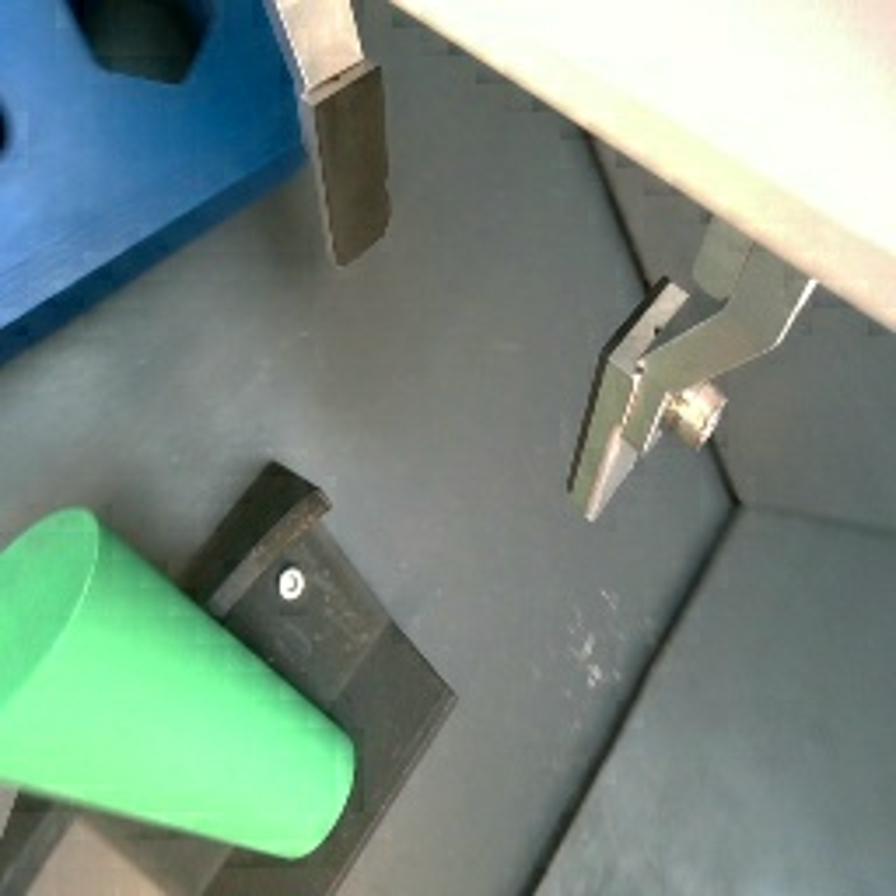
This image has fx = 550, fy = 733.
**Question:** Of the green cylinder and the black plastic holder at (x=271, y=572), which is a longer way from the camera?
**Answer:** the black plastic holder

